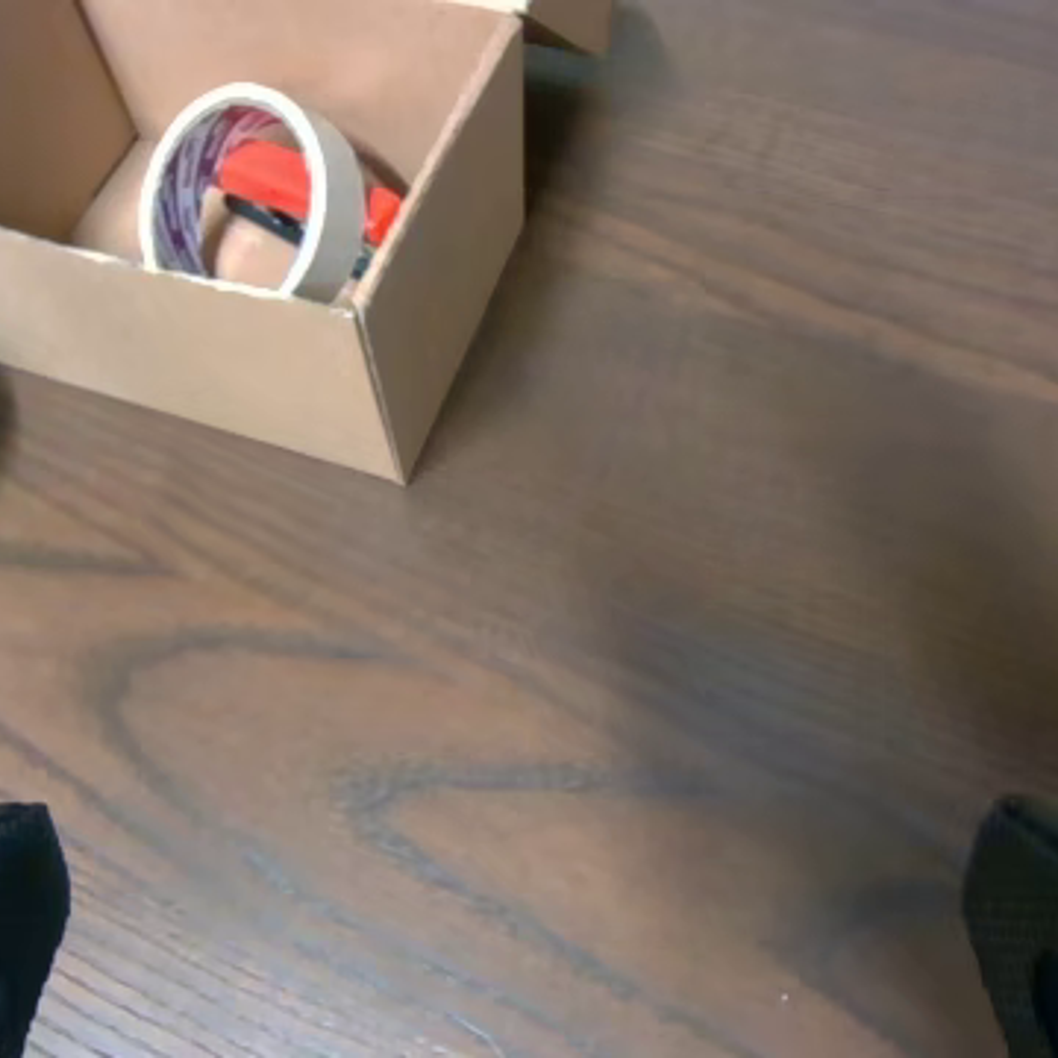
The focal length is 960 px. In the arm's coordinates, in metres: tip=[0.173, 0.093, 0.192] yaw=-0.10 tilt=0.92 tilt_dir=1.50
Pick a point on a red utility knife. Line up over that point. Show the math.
Red utility knife: pixel (265, 171)
Spot straight below the gripper: (538, 981)
Gap right in the picture ≈ -0.105 m
Gap up in the picture ≈ 0.289 m
Picture right, in the arm's axes = (cos(yaw), sin(yaw)) = (cos(-0.10), sin(-0.10)) = (0.995, -0.100)
Picture up, in the arm's axes = (-sin(yaw), cos(yaw)) = (0.100, 0.995)
Move = gap right × picture right + gap up × picture up = -0.105 × (0.995, -0.100) + 0.289 × (0.100, 0.995) = (-0.076, 0.298) m
New position = tip + move = (0.173, 0.093) + (-0.076, 0.298) = (0.097, 0.391) m
Length of the move = √((-0.076)² + 0.298²) = 0.308 m
Lined up already (within 0.02 m)? 0.308 ≥ 0.02, so no
